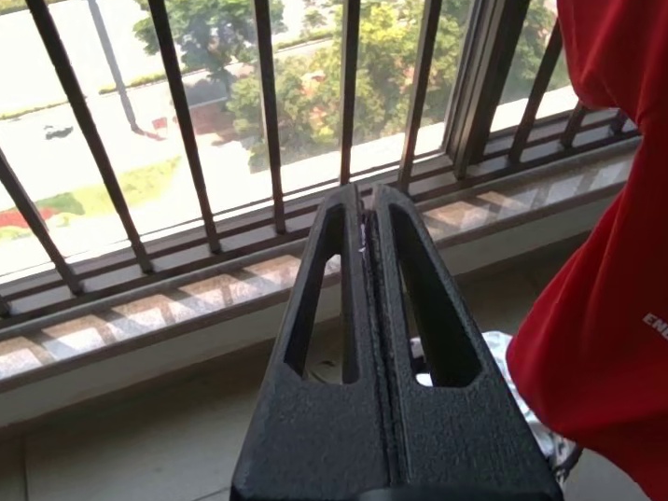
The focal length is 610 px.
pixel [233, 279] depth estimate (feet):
4.0
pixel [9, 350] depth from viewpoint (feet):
3.7
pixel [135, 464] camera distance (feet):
4.1
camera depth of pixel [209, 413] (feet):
4.2
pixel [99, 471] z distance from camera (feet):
4.1
